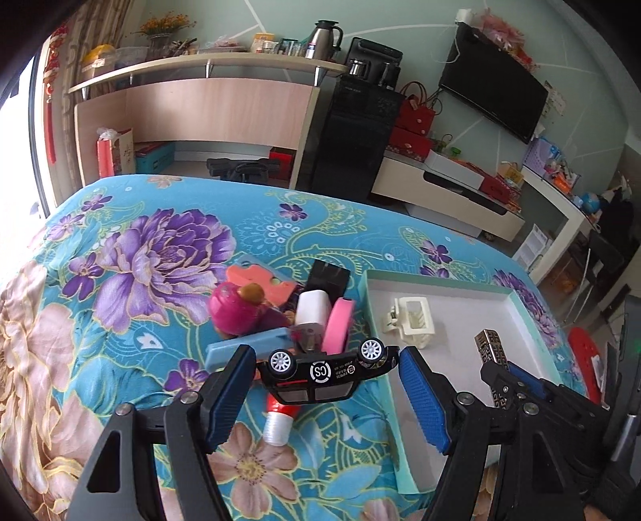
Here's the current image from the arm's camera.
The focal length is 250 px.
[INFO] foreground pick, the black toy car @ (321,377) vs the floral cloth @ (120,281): black toy car
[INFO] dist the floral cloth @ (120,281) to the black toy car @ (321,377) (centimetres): 24.9
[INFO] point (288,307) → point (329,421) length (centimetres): 11.3
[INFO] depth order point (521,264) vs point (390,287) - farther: point (521,264)
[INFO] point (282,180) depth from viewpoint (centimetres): 132.0
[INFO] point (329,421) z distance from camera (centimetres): 17.6
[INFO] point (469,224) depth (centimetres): 152.4
